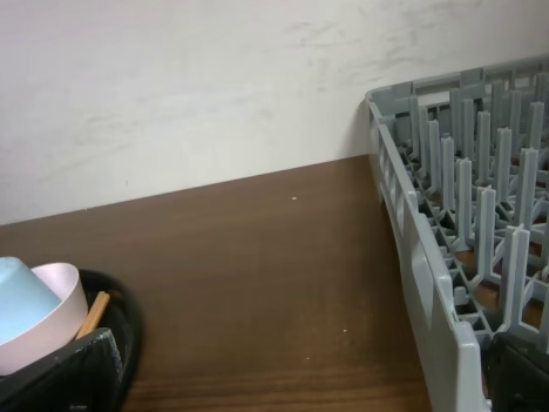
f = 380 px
hmm, the cup at column 4, row 299... left of my hand or right? Answer: Left
what sideways move puts the gripper in line with the bowl at column 4, row 358? Answer: Left by 25 centimetres
To aim the TCP right at the bowl at column 4, row 358, is that up or down in the image? Answer: Down
